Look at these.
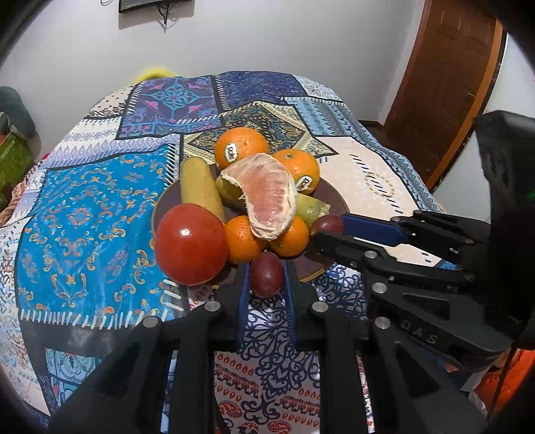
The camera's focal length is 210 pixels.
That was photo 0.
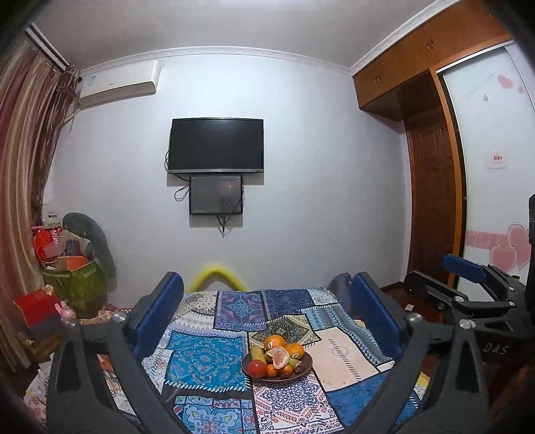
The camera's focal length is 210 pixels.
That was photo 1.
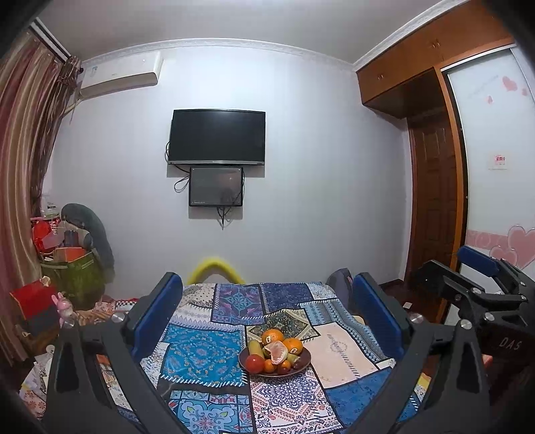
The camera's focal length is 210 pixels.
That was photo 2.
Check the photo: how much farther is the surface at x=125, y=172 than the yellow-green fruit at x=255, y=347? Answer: 0.831 m.
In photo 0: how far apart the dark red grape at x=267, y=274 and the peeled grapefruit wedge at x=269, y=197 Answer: 0.055 m.
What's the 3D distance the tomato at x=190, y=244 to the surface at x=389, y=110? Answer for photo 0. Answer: 2.288 m.
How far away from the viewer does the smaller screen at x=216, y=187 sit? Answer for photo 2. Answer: 1.422 m.
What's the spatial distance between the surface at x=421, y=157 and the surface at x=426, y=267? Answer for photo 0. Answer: 2.001 m.
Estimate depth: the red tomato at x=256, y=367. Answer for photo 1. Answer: 0.383 m.
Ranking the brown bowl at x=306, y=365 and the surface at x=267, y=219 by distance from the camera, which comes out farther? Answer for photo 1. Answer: The surface at x=267, y=219.
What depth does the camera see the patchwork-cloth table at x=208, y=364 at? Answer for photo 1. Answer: 0.438 m.
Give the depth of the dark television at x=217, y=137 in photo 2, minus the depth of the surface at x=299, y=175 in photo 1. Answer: -0.260 m.
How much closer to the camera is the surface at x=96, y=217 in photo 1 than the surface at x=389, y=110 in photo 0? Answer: 0.388 m.
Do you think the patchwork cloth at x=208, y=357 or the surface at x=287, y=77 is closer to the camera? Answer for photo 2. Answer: The patchwork cloth at x=208, y=357.
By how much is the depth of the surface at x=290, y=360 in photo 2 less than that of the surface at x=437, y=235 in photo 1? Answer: 1.122 m.
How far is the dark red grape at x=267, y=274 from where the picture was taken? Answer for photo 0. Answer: 0.117 m.
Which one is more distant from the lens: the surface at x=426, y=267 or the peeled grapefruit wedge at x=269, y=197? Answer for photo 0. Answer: The peeled grapefruit wedge at x=269, y=197.
